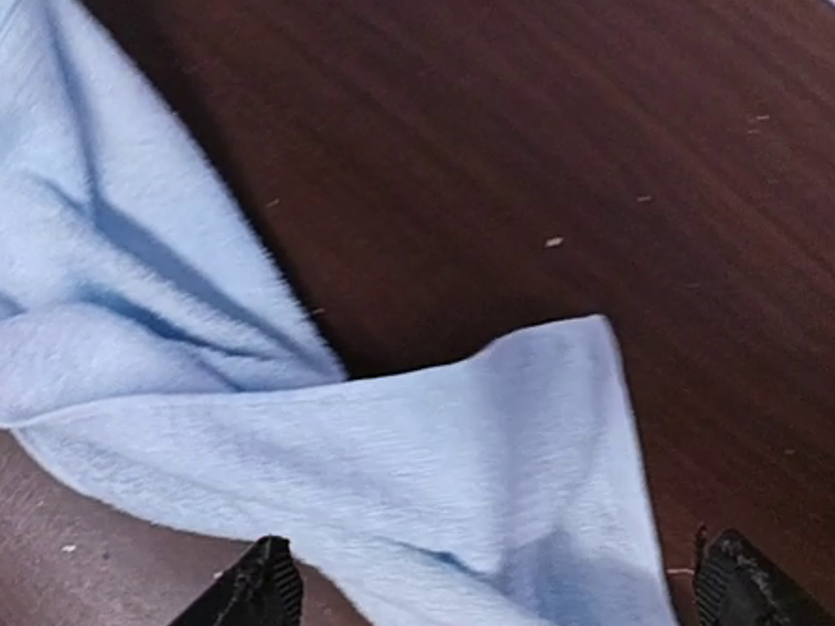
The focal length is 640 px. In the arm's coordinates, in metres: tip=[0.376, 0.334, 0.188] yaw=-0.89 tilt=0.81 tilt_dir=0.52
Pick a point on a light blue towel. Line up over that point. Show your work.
Light blue towel: pixel (98, 301)
Going straight down, the gripper lands at: (442, 520)
Gap right in the image ≈ -0.143 m
Gap up in the image ≈ 0.076 m
Image right, in the arm's axes = (cos(yaw), sin(yaw)) = (cos(-0.89), sin(-0.89)) = (0.629, -0.777)
Image up, in the arm's axes = (-sin(yaw), cos(yaw)) = (0.777, 0.629)
Move = gap right × image right + gap up × image up = -0.143 × (0.629, -0.777) + 0.076 × (0.777, 0.629) = (-0.031, 0.159) m
Goal = tip + move = (0.376, 0.334) + (-0.031, 0.159) = (0.345, 0.493) m
Distance to move = √((-0.031)² + 0.159²) = 0.162 m
Lined up already (within 0.02 m)? 0.162 ≥ 0.02, so no
